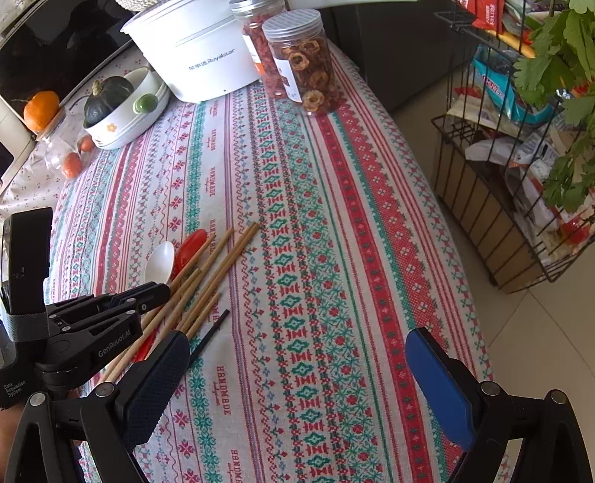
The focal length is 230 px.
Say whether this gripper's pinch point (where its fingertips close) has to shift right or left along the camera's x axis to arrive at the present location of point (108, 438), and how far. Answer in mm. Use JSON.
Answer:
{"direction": "left", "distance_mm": 51}

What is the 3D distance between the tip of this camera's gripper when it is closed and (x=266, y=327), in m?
0.09

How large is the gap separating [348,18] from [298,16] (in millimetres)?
306

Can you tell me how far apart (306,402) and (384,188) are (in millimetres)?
188

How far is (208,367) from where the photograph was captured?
208 millimetres

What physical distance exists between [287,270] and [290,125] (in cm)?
17.8

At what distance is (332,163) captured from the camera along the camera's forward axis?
0.26m

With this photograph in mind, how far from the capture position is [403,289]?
0.19 metres

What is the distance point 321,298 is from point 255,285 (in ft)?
0.19

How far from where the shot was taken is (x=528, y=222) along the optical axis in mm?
270

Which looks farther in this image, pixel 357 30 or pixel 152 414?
pixel 357 30

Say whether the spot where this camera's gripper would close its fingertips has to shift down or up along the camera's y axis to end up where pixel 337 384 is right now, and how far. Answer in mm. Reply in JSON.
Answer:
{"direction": "down", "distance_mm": 60}

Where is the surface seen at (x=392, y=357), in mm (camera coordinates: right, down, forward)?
(65, 75, 174)

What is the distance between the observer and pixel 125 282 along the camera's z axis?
27.0cm

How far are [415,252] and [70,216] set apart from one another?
523 millimetres

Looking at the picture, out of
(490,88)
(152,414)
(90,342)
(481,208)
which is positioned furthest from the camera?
(481,208)

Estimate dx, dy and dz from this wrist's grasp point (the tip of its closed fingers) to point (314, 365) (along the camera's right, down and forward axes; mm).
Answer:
(10, 48, 60)

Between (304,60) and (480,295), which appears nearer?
(304,60)

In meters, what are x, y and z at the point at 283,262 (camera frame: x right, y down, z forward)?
(-0.013, 0.010, 0.231)

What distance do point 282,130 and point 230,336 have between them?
0.755 ft

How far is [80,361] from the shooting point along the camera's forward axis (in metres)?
0.11

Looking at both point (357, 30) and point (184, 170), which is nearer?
point (184, 170)

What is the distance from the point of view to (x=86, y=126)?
33.1cm

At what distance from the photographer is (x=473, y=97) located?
293 millimetres

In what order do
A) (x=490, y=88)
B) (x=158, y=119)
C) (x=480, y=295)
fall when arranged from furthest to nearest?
(x=480, y=295) → (x=158, y=119) → (x=490, y=88)

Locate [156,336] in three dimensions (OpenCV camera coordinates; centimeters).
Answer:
(-13.9, 8.5, 23.3)

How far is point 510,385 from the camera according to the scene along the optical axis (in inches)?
14.60
